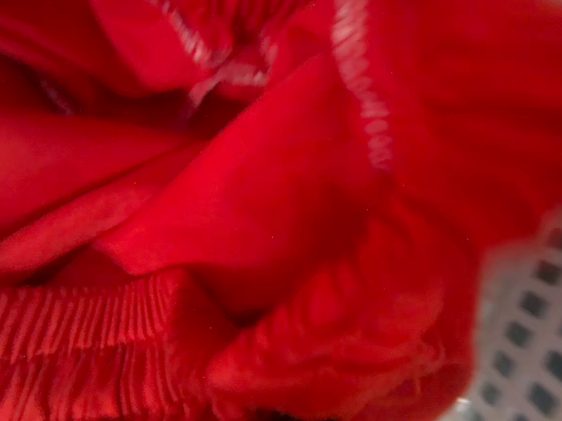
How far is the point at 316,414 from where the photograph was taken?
0.265 feet

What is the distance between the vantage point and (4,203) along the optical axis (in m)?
0.081

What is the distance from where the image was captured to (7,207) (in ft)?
0.268

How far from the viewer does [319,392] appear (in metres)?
0.084

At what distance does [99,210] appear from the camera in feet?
0.286

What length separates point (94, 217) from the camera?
0.088m
